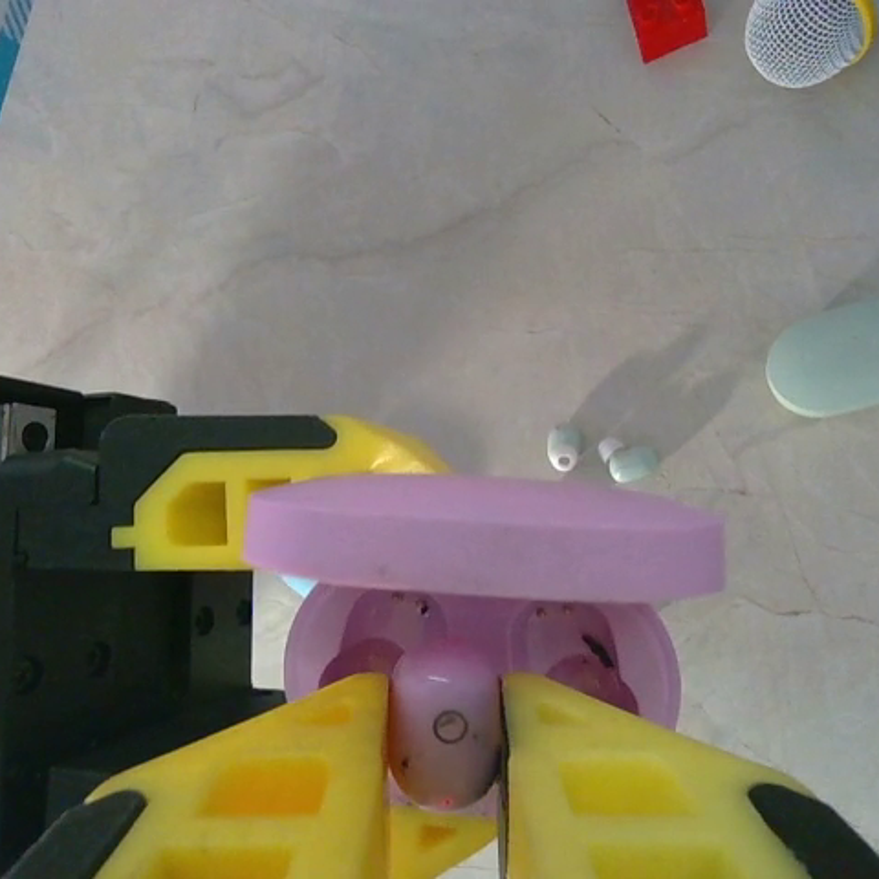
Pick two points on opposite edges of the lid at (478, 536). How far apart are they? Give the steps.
Actual span ≈ 5.3 cm
Edge pixels: (250, 521), (722, 552)
Span in pixels = √((722 - 250)² + (552 - 521)²) = 473 px
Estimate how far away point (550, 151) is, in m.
0.378
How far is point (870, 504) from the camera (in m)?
0.295
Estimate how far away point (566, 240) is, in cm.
36.7
